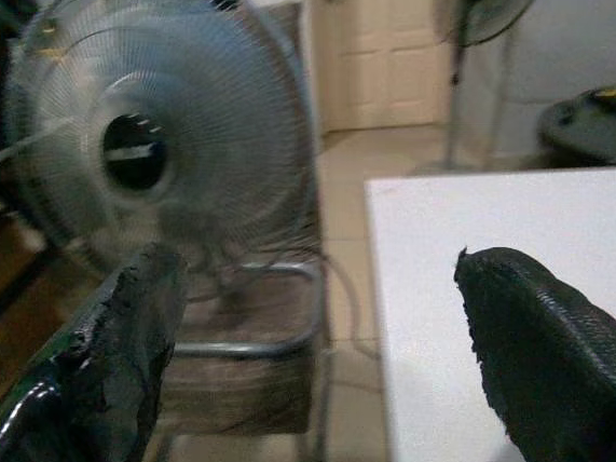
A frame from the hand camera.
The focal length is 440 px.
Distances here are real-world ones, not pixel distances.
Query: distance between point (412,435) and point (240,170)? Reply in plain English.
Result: 37.9 cm
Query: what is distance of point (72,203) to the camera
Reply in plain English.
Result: Its depth is about 54.5 cm.
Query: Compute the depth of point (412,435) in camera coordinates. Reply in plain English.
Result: Somewhere near 22.5 cm.
